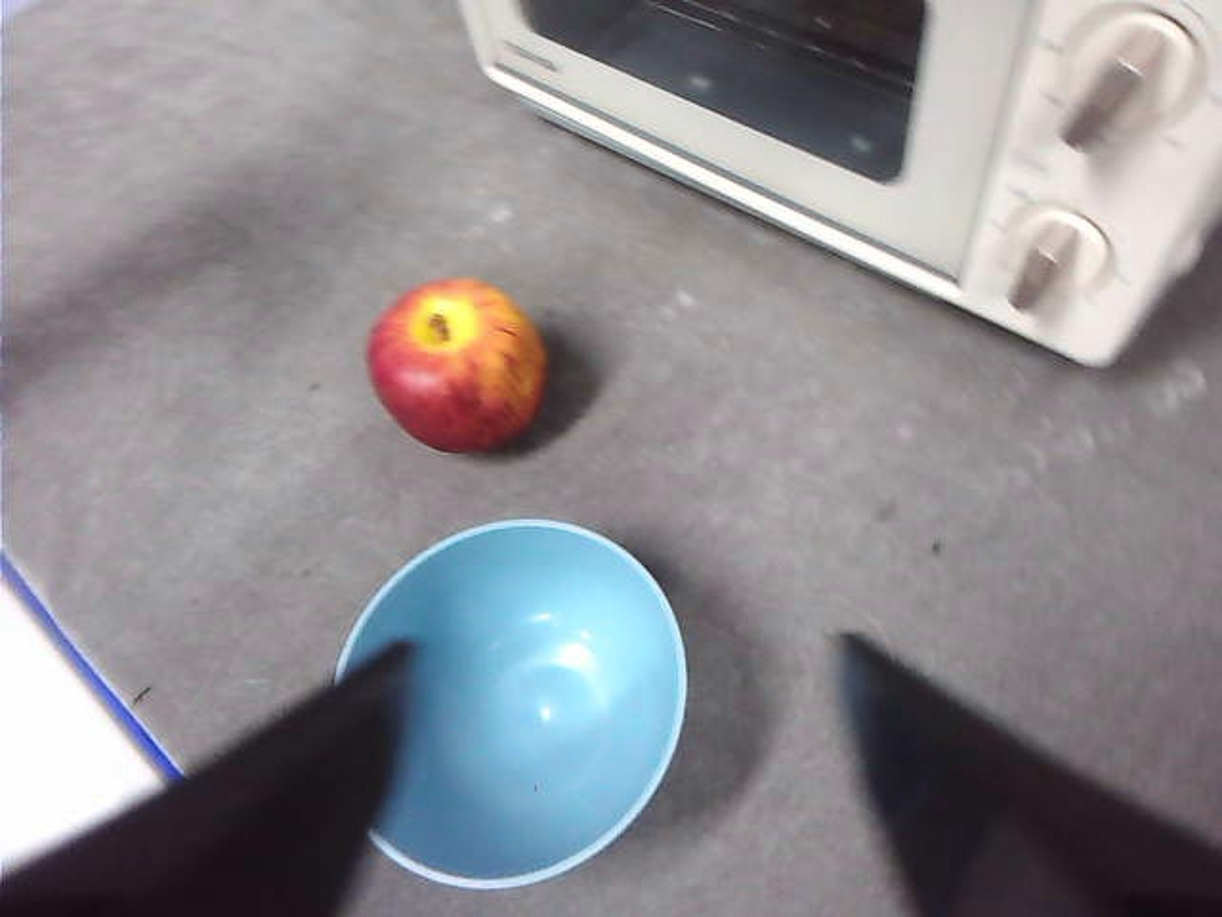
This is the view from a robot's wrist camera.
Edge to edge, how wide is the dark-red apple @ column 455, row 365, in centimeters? 7.8
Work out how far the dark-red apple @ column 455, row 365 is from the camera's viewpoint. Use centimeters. 34.8
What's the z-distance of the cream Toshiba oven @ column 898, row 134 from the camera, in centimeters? 33.2
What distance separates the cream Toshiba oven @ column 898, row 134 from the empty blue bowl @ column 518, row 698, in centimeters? 26.2
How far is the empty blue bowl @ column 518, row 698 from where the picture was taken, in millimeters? 333
